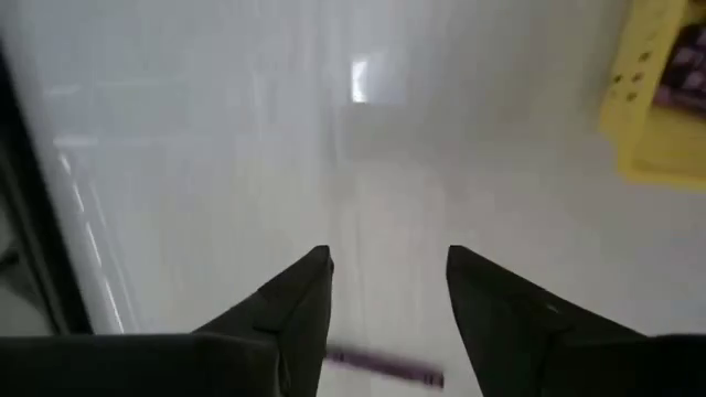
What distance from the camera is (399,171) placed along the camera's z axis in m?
0.19

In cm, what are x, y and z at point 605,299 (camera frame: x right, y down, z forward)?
(13.3, 5.2, 18.9)

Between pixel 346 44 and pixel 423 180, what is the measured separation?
0.08 meters

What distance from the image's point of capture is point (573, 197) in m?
0.18

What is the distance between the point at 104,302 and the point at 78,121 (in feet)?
0.44

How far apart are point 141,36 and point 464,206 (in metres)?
0.20

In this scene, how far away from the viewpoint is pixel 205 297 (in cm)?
24.3

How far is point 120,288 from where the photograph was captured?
0.842 feet

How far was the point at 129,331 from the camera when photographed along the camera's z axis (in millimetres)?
268

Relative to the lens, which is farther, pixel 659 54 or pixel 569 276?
pixel 569 276

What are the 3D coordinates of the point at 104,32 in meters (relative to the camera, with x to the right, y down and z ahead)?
(-0.141, -0.095, 0.198)

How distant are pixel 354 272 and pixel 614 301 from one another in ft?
0.47

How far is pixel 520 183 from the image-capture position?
180 millimetres

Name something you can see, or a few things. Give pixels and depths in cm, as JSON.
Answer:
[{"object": "purple crayon", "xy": [384, 367], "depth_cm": 23.3}]

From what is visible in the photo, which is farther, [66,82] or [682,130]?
[66,82]

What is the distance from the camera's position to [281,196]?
0.21m

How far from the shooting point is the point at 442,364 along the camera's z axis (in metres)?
0.22
